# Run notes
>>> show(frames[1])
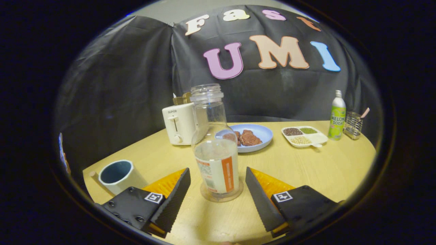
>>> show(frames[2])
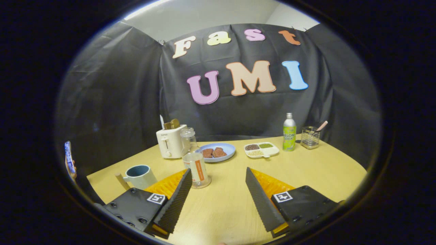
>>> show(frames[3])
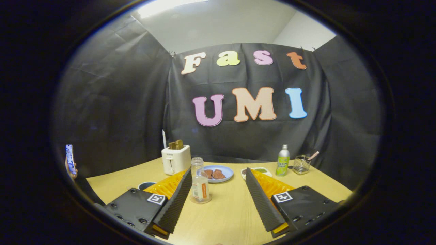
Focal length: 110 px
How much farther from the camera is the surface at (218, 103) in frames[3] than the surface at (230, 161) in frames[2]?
53.3 cm.
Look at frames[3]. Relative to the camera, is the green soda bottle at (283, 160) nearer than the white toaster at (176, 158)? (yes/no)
Yes.
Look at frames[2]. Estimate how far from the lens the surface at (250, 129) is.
About 85.2 cm.
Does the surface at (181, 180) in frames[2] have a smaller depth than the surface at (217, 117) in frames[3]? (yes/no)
Yes.
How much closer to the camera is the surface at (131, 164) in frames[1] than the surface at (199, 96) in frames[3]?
92.1 cm.
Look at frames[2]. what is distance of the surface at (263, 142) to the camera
About 59.4 cm.
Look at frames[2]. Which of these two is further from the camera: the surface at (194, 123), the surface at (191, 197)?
The surface at (194, 123).
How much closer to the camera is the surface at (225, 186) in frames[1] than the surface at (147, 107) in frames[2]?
76.6 cm.
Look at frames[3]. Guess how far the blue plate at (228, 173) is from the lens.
About 54.8 cm.
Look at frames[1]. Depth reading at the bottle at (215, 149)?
About 12.3 cm.
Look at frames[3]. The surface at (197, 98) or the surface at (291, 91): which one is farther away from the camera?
The surface at (197, 98).
